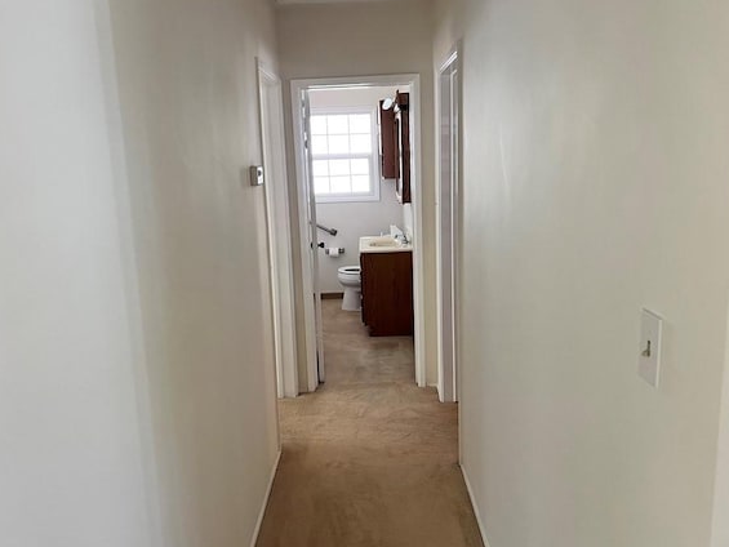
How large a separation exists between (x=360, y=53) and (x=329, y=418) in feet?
7.19

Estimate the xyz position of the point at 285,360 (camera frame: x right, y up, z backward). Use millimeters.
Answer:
(-501, -555, -3871)

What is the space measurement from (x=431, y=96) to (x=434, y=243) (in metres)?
0.90

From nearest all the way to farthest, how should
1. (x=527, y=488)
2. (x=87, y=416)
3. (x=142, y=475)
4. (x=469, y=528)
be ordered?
(x=87, y=416), (x=142, y=475), (x=527, y=488), (x=469, y=528)

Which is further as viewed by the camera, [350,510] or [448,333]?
[448,333]

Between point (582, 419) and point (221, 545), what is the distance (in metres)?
1.29

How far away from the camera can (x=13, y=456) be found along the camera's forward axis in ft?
2.67

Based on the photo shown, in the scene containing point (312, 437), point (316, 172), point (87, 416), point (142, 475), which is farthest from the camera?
point (316, 172)

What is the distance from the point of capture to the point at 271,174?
3.58 meters

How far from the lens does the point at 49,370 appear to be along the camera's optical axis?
0.91 meters

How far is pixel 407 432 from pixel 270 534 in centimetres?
109

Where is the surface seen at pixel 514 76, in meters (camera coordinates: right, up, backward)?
(0.43, 0.57, -1.74)

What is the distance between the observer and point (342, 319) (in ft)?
18.9

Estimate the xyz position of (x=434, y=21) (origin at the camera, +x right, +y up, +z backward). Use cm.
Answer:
(40, 145, -346)

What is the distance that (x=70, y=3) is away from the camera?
1.01 meters

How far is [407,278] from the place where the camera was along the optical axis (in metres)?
4.94

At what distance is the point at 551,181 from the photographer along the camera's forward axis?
4.75 feet

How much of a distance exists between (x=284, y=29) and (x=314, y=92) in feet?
8.43

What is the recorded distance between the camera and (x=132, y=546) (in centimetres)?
124

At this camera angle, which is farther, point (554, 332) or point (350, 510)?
point (350, 510)

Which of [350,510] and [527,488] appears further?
[350,510]

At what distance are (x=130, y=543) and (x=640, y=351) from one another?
1.04 meters

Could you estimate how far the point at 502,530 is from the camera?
215 cm
